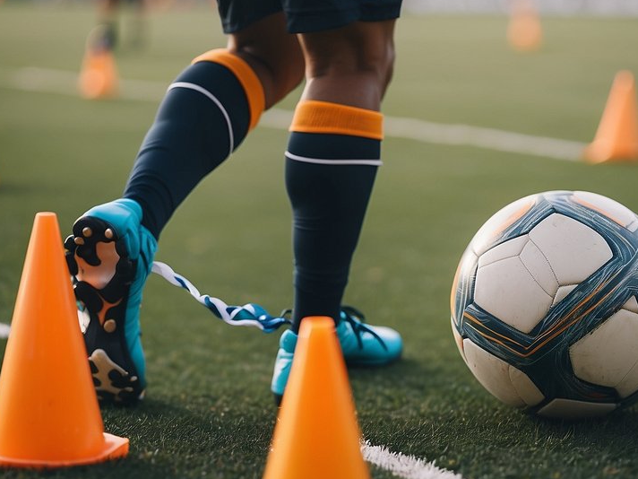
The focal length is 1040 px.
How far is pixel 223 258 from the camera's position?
4382 mm

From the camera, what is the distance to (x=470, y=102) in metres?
10.1

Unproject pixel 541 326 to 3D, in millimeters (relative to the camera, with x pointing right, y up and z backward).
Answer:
(508, -197, -2348)

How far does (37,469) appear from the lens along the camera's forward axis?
208cm

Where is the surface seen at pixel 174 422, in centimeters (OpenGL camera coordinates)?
(-34, -43, -245)

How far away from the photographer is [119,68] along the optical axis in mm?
13385

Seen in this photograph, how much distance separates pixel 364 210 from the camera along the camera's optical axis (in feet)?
8.45

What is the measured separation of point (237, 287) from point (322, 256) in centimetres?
145

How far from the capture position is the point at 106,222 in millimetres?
2314

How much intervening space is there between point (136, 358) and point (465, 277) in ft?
2.68

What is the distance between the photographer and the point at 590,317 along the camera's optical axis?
2338 millimetres

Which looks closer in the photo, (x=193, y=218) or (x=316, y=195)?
(x=316, y=195)

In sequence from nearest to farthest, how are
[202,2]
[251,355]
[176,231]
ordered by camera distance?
1. [251,355]
2. [176,231]
3. [202,2]

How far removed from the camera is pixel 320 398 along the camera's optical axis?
1.58 metres

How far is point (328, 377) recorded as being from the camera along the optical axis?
1.59 metres

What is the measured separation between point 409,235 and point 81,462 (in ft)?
9.71

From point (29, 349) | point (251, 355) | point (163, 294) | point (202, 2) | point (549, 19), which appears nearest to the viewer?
point (29, 349)

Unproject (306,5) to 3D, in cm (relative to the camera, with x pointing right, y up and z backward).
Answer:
(-3, 53, -235)

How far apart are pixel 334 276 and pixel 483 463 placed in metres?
0.62

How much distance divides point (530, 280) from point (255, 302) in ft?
5.06

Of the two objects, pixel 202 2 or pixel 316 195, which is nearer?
pixel 316 195

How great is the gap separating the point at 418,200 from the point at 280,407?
3.21 metres

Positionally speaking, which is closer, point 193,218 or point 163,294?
point 163,294
